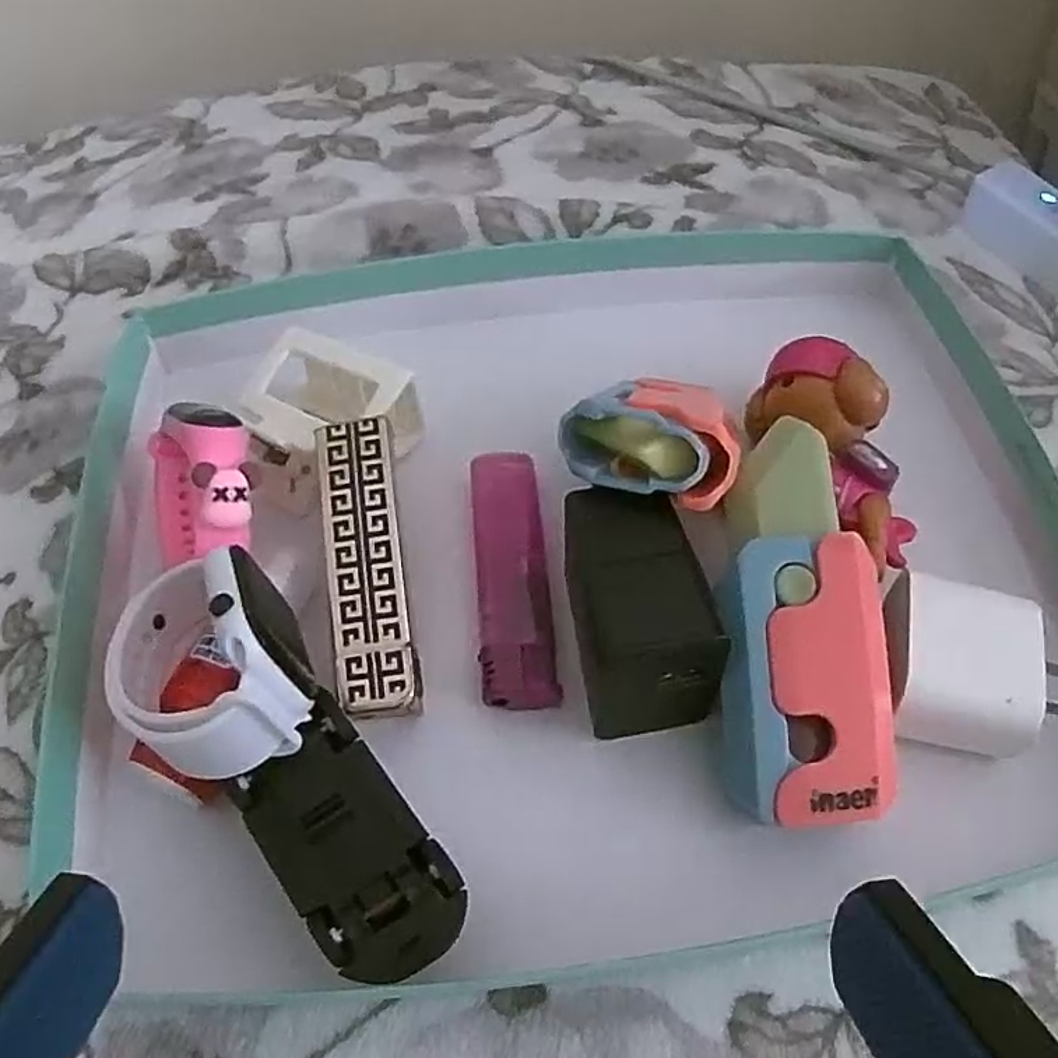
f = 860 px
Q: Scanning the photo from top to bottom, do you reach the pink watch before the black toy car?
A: Yes.
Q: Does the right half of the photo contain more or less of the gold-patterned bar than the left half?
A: Less.
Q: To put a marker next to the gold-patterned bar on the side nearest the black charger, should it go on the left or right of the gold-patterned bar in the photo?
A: Right.
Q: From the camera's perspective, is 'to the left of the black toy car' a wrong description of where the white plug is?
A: Yes.
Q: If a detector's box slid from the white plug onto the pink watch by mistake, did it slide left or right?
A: Left.
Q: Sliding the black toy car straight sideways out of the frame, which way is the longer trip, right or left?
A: Right.
